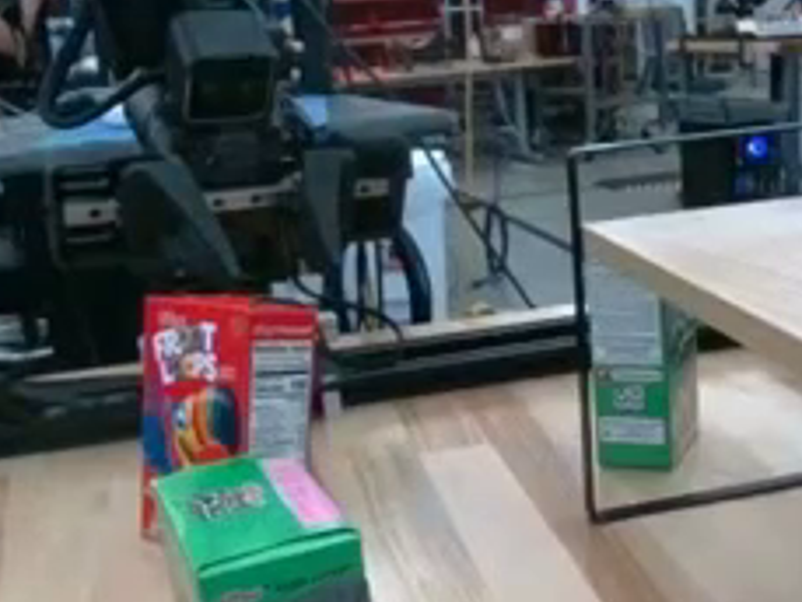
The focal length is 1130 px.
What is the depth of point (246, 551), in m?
0.290
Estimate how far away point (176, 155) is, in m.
0.541
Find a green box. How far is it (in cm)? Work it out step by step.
Position in the image: (264, 540)
Opposite edges: (174, 565), (347, 522)
Size in pixels = √((347 − 174)² + (565 − 522)²) = 178 px
Actual size ≈ 4.6 cm
Depth = focal length × actual size / size in pixels = 1130 × 4.6 / 178 = 29.2 cm
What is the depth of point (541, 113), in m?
3.983
